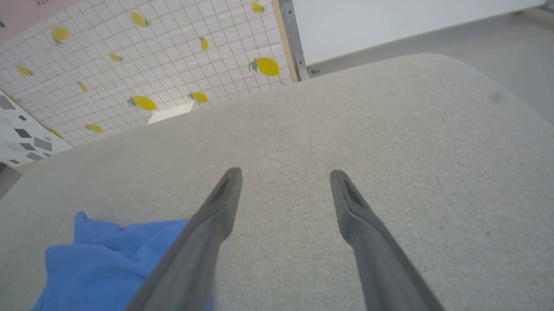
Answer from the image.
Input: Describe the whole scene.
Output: A crumpled blue cloth lies at the lower left of a speckled, light grey-beige surface with rounded corners, and two dark gripper fingers reach in from the bottom. Behind the surface are a white panel with a grid and yellow lemons, a plain white panel and, at the far left, part of something with a grey and white pattern.
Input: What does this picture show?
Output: Two gripper fingers are held over a mostly bare, speckled tabletop with a crumpled blue cloth on it and a lemon-print panel behind.
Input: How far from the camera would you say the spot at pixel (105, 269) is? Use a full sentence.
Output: The distance from the camera to the spot at pixel (105, 269) is 0.232 m.
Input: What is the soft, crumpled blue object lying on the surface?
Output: A piece of blue cloth
